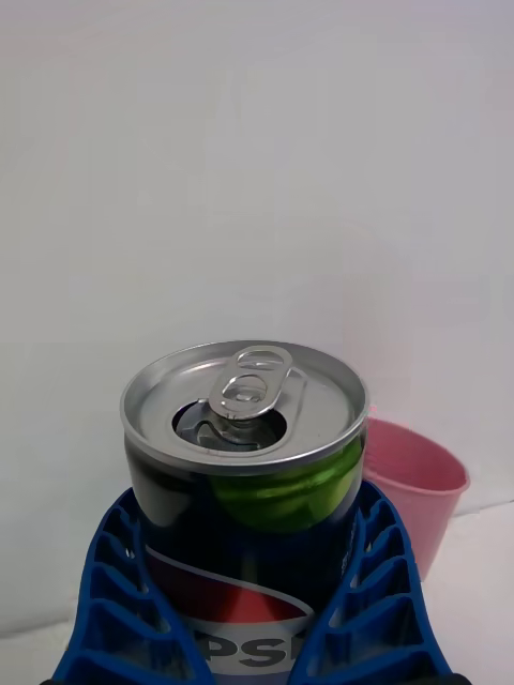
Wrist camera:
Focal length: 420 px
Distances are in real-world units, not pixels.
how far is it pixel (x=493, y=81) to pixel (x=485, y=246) They're about 19.3 centimetres apart.
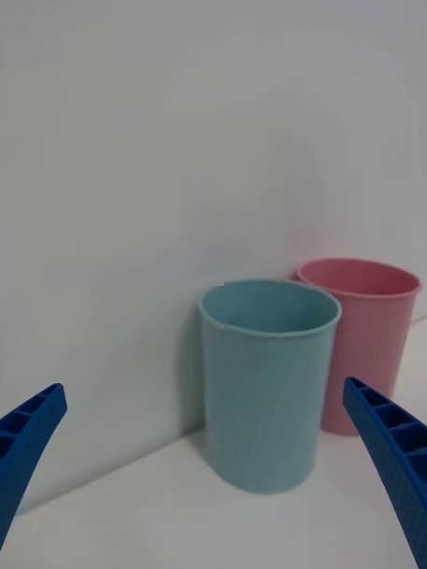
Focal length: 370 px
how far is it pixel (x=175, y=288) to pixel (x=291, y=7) They're about 36.6 centimetres apart.
